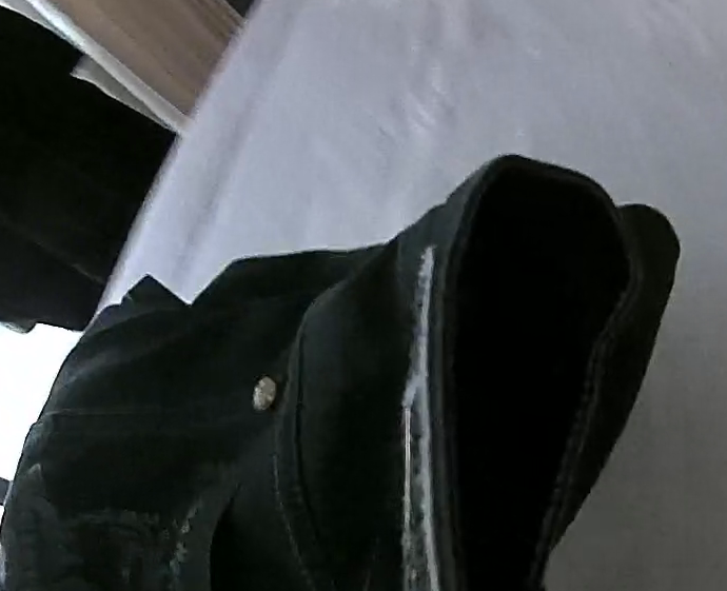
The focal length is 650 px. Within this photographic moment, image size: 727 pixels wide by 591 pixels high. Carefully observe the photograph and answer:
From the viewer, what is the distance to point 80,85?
3.792ft

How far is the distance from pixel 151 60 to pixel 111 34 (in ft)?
0.448

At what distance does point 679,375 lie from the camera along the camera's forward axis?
0.198 m

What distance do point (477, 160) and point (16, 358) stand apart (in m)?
2.576

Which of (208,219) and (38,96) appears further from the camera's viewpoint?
(38,96)

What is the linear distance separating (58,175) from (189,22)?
2.621 feet

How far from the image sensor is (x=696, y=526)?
16.6 centimetres

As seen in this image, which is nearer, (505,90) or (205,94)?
(505,90)

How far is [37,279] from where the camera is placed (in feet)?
3.450

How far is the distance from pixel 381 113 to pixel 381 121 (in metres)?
0.011

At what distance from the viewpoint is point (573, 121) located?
305mm

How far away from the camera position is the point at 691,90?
27.0 centimetres

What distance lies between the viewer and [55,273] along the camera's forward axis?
1065 mm

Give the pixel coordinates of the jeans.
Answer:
(510, 389)

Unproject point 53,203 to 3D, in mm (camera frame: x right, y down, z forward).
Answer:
(-548, -174, 1050)

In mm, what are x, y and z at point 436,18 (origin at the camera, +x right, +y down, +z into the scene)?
(50, -215, 468)

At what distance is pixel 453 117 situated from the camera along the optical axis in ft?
1.211

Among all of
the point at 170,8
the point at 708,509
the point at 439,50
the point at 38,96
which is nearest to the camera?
the point at 708,509
